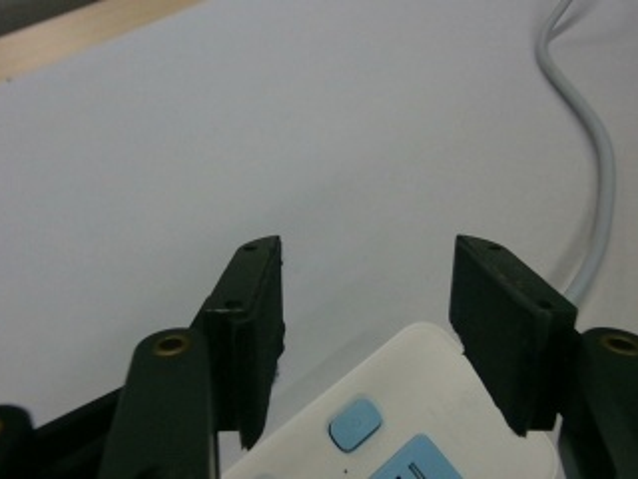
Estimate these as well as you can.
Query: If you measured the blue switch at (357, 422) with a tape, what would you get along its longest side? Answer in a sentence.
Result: The actual length of the blue switch at (357, 422) is close to 1.9cm.
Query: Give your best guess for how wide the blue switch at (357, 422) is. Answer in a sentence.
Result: The width of the blue switch at (357, 422) is 1.2cm.
